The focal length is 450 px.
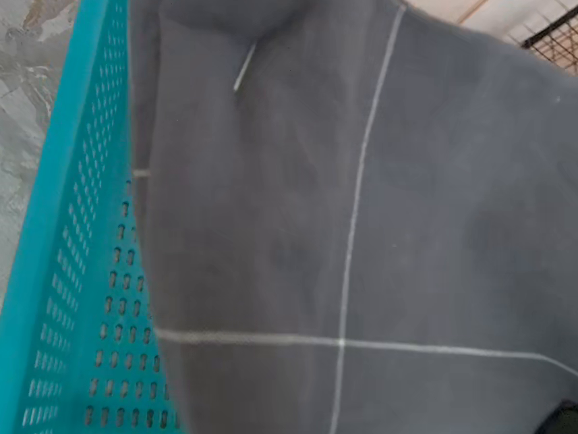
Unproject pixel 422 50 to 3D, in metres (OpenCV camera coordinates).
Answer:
(0.030, -0.036, 0.105)

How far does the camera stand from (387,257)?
0.340 feet

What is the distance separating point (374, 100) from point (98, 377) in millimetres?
238

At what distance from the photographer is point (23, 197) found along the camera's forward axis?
275 millimetres

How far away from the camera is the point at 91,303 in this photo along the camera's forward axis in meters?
0.27

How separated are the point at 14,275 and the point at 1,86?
169mm

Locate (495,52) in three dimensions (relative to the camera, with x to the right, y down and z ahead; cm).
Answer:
(5.1, -3.8, 11.3)

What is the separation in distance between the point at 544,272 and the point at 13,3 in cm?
35.1

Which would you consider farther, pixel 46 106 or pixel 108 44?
pixel 46 106

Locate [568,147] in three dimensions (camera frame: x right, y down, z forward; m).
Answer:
(0.074, -0.017, 0.123)

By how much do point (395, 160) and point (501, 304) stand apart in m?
0.05

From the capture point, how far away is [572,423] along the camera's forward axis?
0.393 feet

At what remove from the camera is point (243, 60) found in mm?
88

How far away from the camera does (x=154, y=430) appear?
273mm

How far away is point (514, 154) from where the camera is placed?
119 mm

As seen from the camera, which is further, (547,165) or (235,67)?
(547,165)

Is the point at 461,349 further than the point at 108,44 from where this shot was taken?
No

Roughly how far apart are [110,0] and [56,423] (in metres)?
0.21

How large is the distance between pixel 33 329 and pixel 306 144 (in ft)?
0.48

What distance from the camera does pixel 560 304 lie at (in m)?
0.12

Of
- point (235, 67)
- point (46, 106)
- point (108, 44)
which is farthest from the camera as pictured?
point (46, 106)

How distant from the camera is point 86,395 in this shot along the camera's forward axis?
259mm

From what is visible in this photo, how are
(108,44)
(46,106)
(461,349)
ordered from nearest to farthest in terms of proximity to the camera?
(461,349), (108,44), (46,106)
